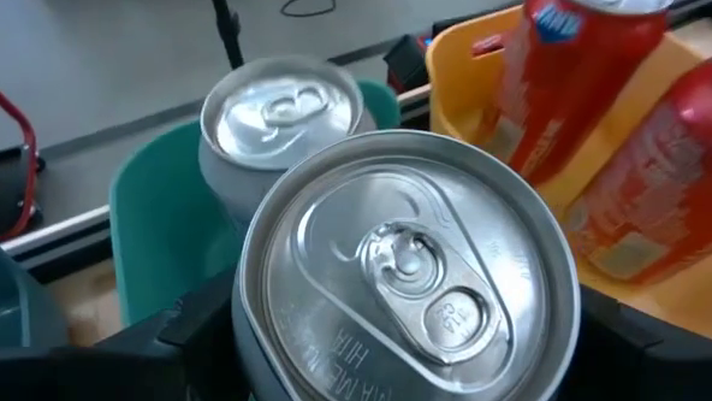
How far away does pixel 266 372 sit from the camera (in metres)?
0.068

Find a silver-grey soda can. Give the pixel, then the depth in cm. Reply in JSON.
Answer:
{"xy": [407, 270], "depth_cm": 7.3}

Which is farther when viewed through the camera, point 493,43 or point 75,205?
point 75,205

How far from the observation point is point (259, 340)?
67mm

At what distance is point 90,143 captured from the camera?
1.397 m

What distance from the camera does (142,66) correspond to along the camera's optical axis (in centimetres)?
164.2

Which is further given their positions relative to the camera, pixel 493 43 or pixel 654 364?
pixel 493 43

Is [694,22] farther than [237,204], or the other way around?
[694,22]

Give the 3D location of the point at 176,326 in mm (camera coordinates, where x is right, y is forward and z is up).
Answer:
(-30, 63, -21)

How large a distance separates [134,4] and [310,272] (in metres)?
2.351

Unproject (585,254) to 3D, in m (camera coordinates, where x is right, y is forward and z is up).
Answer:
(0.134, 0.229, -0.032)

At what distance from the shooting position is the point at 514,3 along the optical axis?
1869mm

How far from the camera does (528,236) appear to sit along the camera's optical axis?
0.263 feet

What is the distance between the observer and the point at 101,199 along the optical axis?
4.118 feet

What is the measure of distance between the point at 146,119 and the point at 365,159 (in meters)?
1.618

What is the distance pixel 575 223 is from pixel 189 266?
0.221 metres

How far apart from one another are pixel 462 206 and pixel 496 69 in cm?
21.5

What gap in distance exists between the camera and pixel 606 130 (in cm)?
27.8
